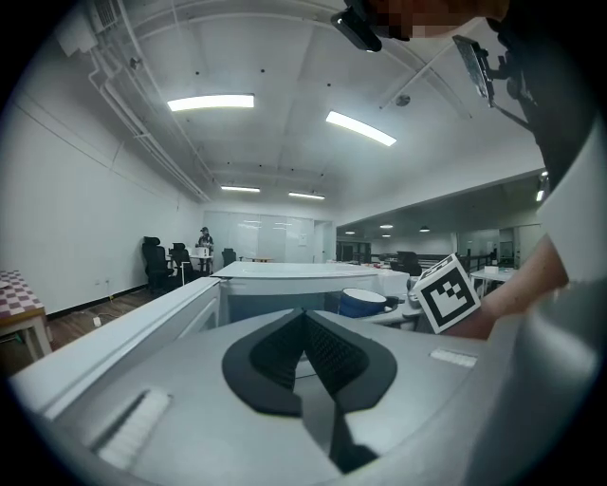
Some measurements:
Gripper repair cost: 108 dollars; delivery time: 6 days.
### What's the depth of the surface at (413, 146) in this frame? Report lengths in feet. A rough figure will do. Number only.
8

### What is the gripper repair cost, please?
108 dollars

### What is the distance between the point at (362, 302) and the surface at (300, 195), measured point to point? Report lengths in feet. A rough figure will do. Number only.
17

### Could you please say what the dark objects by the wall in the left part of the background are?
Black office chairs

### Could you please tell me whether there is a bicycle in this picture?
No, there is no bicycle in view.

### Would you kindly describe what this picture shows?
A fisheye view from a gripper with black fingers shows a large white-walled room with ceiling lights, office chairs, tables, and a person close by on the right.

